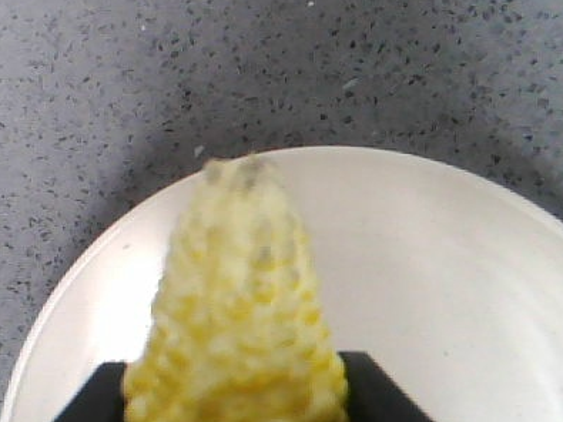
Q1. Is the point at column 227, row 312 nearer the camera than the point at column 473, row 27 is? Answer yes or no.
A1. yes

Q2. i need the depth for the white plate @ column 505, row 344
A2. 20.2 cm

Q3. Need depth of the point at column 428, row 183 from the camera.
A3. 19.7 cm

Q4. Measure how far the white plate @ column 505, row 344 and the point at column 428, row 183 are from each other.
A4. 5.0 cm

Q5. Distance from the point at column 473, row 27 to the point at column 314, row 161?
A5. 6.6 cm

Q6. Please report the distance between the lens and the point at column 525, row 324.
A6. 19.9 cm

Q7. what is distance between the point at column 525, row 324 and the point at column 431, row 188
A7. 4.5 cm

